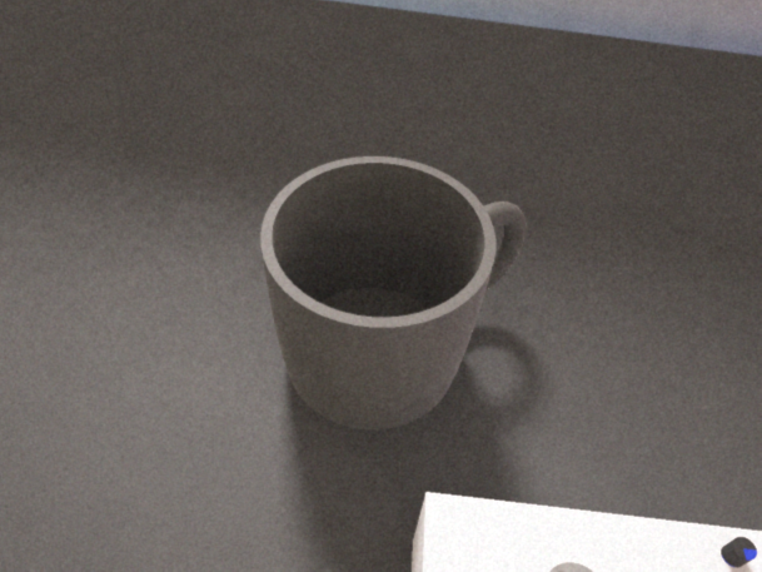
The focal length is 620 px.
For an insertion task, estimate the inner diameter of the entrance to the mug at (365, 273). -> 3 inches.
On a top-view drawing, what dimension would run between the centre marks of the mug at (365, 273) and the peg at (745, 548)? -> 6 inches.
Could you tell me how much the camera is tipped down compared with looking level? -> 51°.
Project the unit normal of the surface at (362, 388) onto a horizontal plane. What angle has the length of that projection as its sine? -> 88°.
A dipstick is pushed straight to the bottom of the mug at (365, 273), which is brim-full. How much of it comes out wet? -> 3 inches.
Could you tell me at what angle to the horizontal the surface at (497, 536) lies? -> 0°.
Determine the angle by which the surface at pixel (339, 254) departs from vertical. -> 3°.
